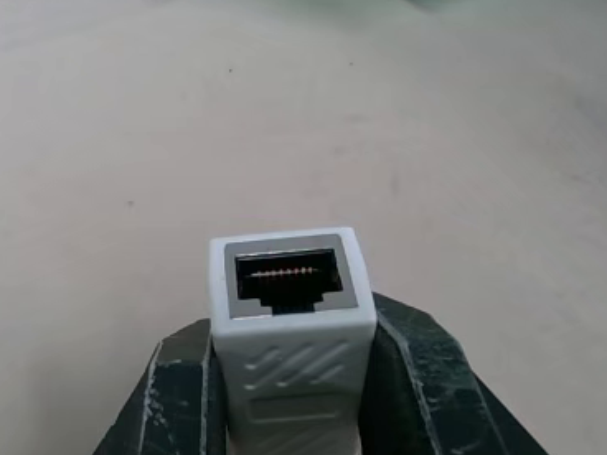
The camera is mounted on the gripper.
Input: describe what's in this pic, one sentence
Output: A dark, worn gripper holds a white network coupler with its socket facing the camera, above a plain pale surface.
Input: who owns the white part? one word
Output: Can't tell from the photo.
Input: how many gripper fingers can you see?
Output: Two gripper fingers are visible.
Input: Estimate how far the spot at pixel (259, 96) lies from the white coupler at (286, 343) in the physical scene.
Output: Somewhere around 11 centimeters.
